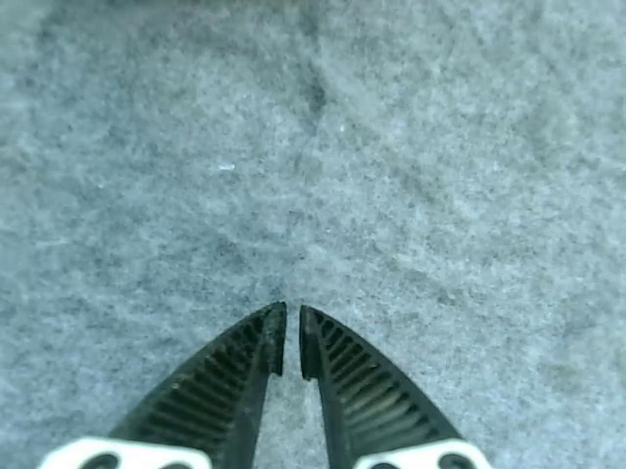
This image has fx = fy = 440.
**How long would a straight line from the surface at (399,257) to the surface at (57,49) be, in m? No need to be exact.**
Somewhere around 0.12 m.

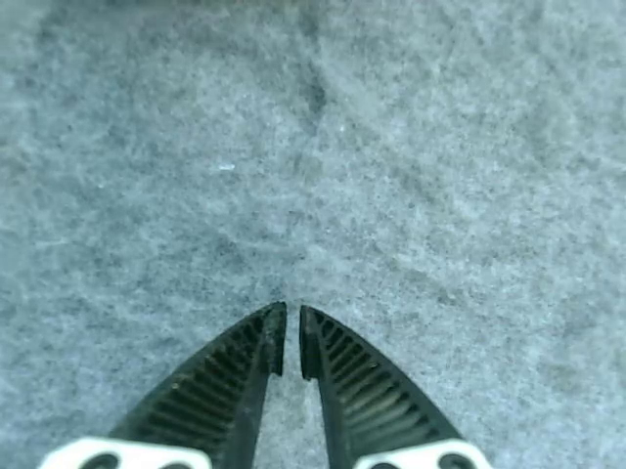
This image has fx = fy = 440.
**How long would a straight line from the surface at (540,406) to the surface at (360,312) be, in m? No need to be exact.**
Somewhere around 0.06 m.

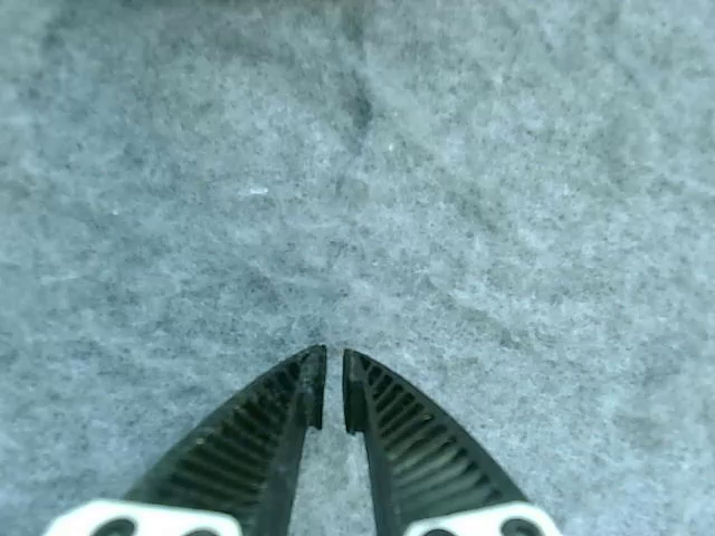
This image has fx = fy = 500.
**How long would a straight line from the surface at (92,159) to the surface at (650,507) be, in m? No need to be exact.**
Somewhere around 0.17 m.

